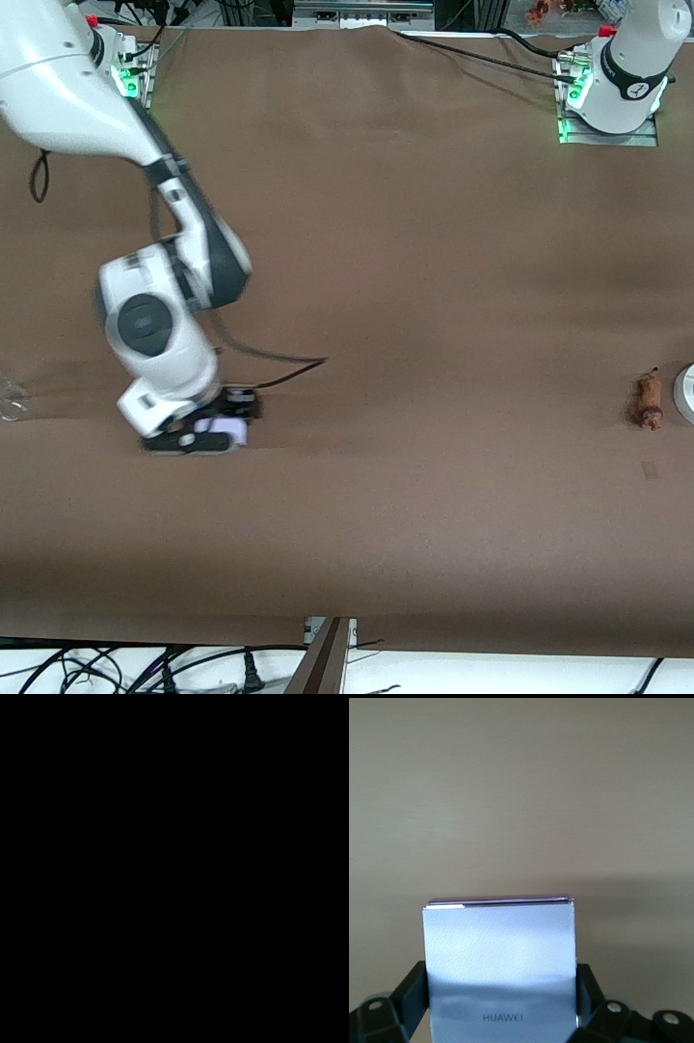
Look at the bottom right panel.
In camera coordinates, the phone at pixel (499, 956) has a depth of 14 cm.
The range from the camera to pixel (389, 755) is 22 cm.
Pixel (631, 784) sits 21 cm from the camera.
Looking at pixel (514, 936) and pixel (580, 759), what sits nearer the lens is pixel (514, 936).
